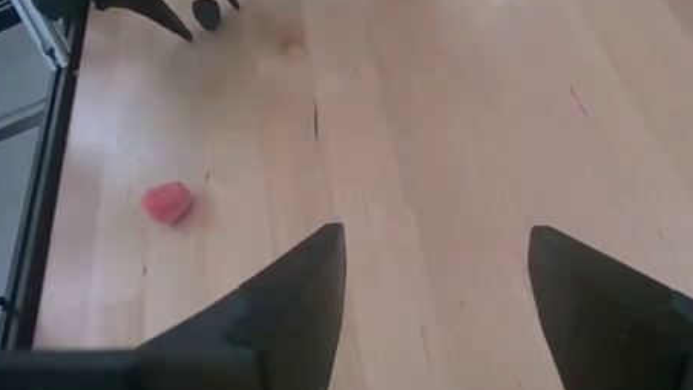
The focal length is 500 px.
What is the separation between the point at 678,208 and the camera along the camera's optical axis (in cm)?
23.2

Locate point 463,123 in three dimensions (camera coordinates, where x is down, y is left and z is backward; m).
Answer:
(-0.044, -0.074, -0.303)

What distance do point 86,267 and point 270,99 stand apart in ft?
0.582

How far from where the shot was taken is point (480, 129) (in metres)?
0.296

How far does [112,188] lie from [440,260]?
269 mm

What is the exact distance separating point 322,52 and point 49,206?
24.9 centimetres

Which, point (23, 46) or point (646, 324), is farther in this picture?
point (23, 46)

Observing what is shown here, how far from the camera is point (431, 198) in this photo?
289mm

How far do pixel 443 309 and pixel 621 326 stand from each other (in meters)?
0.194

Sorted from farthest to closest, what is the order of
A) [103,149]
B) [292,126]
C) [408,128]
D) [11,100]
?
[11,100], [103,149], [292,126], [408,128]

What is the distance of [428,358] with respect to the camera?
0.821ft

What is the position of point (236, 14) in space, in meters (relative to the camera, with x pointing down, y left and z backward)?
(-0.158, 0.095, -0.441)

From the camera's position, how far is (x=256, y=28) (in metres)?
0.423

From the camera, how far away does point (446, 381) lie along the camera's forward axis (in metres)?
0.242

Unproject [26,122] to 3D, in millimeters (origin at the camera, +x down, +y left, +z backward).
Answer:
(-70, 301, -499)

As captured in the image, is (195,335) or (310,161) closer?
(195,335)

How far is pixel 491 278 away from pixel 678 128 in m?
0.130

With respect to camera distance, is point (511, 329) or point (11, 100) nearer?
point (511, 329)

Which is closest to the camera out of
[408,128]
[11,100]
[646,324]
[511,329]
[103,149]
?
[646,324]

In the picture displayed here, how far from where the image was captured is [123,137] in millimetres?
426

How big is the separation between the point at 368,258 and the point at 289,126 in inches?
4.85

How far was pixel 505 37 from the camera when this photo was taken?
1.045 feet

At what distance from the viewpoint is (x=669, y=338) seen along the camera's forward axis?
58 millimetres
